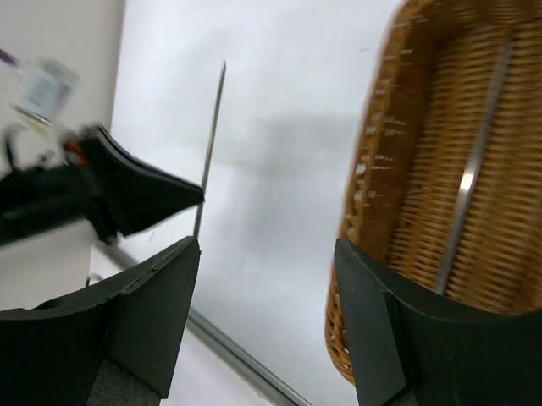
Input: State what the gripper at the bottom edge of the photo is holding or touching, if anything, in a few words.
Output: Nothing; its fingers are open.
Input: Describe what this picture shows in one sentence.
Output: A wrist camera looks past two dark gripper fingers at a white surface with a brown woven basket holding a thin rod on the right, another thin stick on the surface, and a blurry black robot arm or gripper on the left.
Input: How far ahead of your fingertips is the thin stick located at x=472, y=173, counting only the way the gripper faces in cm? Roughly is fine.
Output: That'd be 9 cm.
Input: How far left/right must the TCP travel to sit in line with the thin stick located at x=472, y=173 in cm? Roughly is fine.
Output: From here, 15 cm right.
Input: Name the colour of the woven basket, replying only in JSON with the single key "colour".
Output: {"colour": "brown"}
